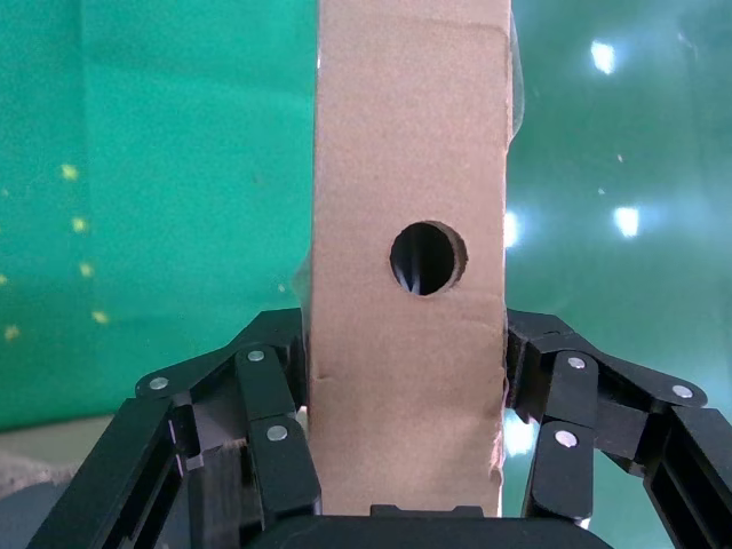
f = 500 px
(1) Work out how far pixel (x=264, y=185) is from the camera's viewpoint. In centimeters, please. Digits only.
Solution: 60.6
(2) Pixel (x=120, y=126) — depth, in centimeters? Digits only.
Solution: 54.4
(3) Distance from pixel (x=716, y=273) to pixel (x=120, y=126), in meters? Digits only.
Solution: 1.033
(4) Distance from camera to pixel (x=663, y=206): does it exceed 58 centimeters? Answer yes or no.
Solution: yes
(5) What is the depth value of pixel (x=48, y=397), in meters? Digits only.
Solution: 0.485
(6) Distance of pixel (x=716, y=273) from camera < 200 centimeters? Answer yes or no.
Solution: yes
